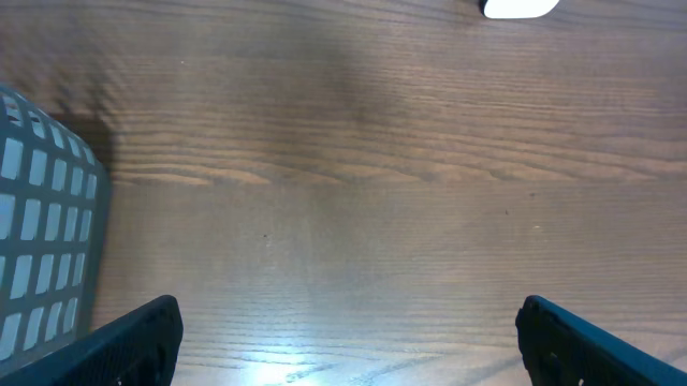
fingertip distance (the grey basket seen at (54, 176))	26 cm.
